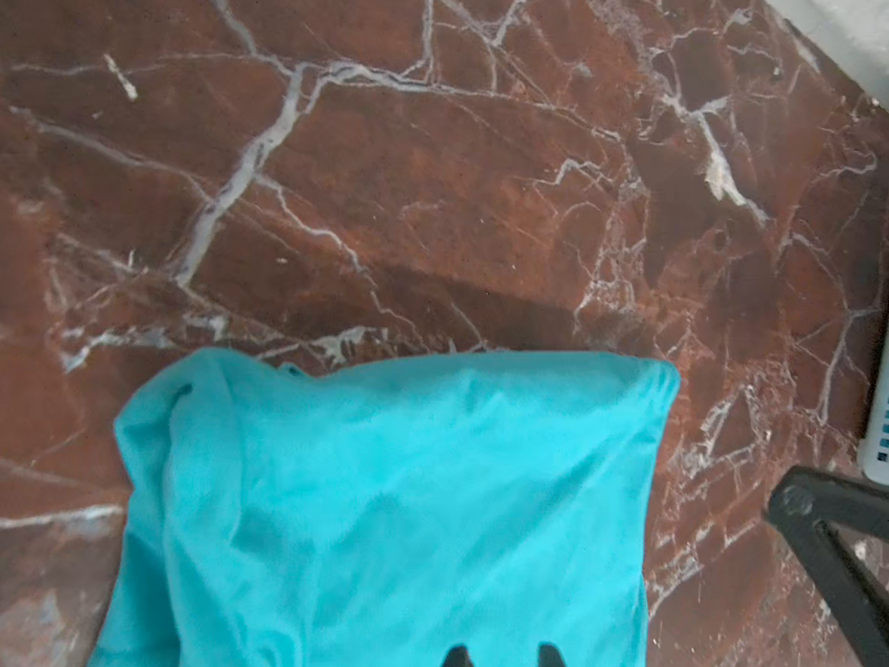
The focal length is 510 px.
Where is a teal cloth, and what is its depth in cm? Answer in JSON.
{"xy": [377, 514], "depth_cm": 17.5}
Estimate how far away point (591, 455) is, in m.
0.232
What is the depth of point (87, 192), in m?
0.151
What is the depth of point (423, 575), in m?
0.186
